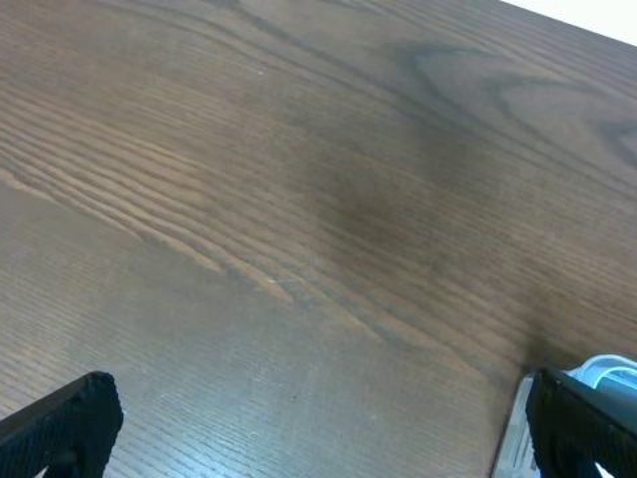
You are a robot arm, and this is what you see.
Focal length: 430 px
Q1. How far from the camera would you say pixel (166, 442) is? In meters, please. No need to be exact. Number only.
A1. 0.31

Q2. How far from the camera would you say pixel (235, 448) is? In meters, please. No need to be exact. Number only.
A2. 0.31

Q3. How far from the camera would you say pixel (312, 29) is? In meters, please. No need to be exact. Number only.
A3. 0.40

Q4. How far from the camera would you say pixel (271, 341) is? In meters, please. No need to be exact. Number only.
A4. 0.33

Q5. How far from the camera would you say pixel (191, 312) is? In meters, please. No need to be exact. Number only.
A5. 0.34

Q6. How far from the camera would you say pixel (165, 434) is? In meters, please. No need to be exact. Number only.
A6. 0.31

